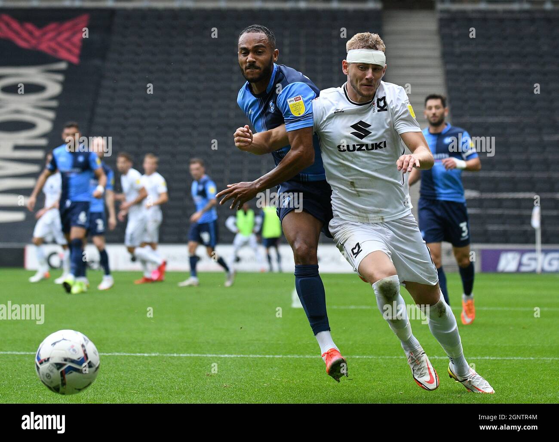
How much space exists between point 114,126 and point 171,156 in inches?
91.4

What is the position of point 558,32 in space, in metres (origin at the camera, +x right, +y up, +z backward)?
(9.74, 6.58, -26.06)

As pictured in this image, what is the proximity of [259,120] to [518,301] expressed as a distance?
7706mm

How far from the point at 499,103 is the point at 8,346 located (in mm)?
20657

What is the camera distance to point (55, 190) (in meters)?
15.9

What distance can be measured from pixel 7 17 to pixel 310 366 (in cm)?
2532

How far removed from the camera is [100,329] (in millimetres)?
7695

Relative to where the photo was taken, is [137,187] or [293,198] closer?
[293,198]

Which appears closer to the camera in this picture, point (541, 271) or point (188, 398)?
point (188, 398)

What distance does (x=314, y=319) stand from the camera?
4.63 m

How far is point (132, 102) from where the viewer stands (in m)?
25.0

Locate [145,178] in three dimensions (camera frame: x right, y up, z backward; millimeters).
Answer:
(-2693, 860, -15023)

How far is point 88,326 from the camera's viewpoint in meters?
7.89

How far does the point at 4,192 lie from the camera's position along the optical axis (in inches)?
893

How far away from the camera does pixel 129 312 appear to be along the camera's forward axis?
9.34 m

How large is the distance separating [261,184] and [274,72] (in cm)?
80

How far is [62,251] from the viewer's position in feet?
61.8

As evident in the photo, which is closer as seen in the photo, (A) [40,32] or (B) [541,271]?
(B) [541,271]

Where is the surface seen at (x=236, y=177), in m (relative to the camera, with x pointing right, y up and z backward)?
(-1.28, 1.30, -22.31)

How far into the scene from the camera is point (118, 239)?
20719 millimetres
